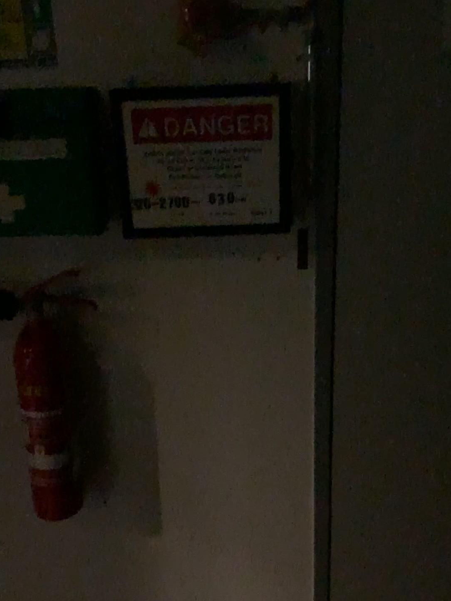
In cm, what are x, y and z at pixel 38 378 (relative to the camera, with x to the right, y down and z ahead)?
(-36, 15, 129)

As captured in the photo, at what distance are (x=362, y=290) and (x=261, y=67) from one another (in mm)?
459

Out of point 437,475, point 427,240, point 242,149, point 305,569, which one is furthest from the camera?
point 305,569

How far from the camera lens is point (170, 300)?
1.34 meters

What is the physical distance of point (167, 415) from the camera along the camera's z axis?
1424 millimetres

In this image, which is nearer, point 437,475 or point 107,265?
point 107,265

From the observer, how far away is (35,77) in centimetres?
120

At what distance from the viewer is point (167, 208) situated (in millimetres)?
1209

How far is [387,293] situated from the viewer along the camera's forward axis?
132 centimetres

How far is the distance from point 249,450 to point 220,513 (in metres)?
0.18

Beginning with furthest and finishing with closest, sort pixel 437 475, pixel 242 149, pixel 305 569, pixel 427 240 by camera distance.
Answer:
pixel 305 569, pixel 437 475, pixel 427 240, pixel 242 149

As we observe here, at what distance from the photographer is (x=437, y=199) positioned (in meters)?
1.26

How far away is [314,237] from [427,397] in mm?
431

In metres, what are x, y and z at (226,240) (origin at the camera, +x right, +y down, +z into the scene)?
(0.00, -0.12, 1.30)

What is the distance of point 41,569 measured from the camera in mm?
1562

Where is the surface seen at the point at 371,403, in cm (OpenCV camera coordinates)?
(31, 22, 140)

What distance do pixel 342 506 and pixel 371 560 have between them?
6.6 inches

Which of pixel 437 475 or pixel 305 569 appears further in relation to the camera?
pixel 305 569

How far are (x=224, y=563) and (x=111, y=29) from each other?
3.82ft

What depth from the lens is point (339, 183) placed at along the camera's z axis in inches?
49.4

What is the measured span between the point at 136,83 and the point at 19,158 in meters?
0.24

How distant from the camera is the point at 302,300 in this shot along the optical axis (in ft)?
4.37

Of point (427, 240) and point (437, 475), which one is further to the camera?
point (437, 475)
